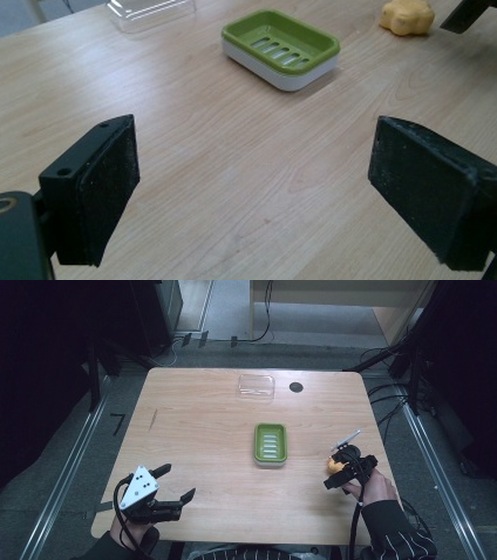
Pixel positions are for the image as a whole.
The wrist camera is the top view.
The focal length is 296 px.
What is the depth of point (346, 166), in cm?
26.5
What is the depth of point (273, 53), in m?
0.376
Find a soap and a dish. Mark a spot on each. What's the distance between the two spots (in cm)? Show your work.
Soap: at (407, 16), depth ≈ 38.6 cm
Dish: at (281, 46), depth ≈ 38.6 cm
Gap across the image ≈ 17.2 cm
Depth gap = 38.6 - 38.6 = 0.0 cm
Distance = √(gap across the image² + depth gap²) = √(17.2² + 0.0²) = 17.2 cm
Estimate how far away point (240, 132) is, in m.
0.300
